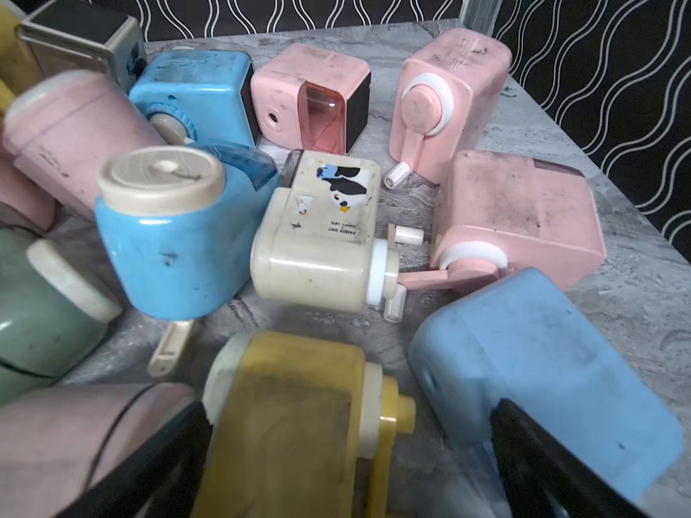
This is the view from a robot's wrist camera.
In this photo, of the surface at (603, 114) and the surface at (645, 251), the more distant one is the surface at (603, 114).
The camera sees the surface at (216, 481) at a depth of 95 mm.
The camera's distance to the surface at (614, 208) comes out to 224 mm.
